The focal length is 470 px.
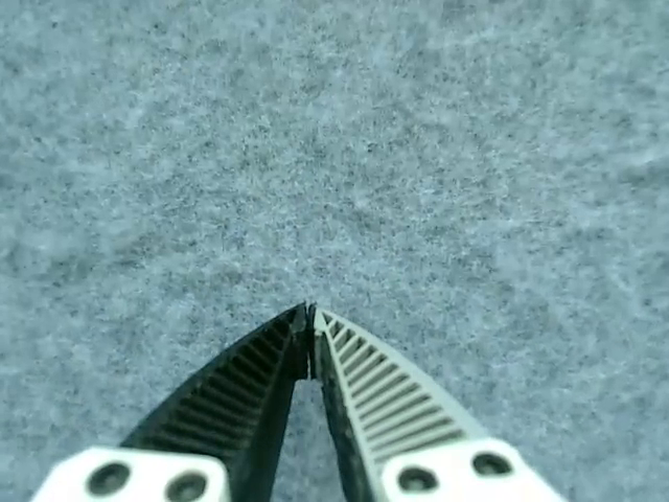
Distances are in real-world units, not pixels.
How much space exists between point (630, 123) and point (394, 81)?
0.223 feet

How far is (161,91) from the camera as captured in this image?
13.8 cm

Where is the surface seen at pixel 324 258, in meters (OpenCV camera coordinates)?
(-0.003, 0.002, 0.134)

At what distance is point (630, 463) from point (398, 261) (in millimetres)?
84

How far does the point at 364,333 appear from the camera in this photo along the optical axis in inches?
4.47

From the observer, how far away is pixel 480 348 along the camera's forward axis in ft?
0.433

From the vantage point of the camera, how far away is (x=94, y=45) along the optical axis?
0.455 ft

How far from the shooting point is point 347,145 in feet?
0.445

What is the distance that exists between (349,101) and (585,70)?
0.068m

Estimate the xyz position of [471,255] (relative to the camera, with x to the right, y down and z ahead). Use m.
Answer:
(0.039, 0.001, 0.133)

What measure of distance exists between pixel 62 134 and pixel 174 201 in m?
0.038

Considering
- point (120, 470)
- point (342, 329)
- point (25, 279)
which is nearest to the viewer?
point (120, 470)

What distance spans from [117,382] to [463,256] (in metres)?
0.104

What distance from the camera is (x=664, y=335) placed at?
0.429 ft

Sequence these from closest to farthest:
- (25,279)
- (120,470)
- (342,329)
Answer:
(120,470) < (342,329) < (25,279)

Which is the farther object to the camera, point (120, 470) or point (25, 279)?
point (25, 279)

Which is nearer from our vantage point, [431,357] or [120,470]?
[120,470]

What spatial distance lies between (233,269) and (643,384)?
11.8 centimetres

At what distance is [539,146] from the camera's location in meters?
0.134

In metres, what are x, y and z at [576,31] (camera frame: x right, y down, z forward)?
(0.069, -0.063, 0.136)

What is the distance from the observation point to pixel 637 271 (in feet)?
0.433

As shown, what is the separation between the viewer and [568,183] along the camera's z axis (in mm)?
134
